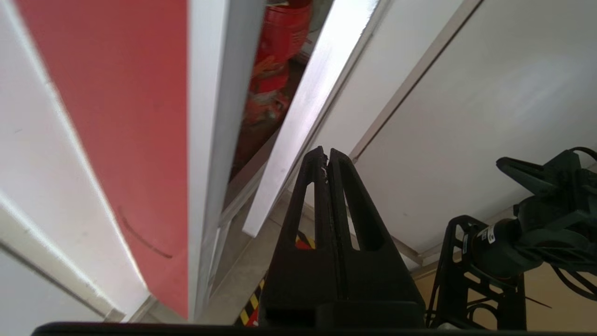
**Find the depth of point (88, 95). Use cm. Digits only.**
23.9

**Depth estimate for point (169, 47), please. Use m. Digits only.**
0.166

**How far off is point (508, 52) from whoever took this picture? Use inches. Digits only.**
28.1

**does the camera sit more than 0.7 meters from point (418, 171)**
Yes

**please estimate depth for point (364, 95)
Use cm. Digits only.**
90.5

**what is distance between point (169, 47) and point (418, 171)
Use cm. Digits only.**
100.2

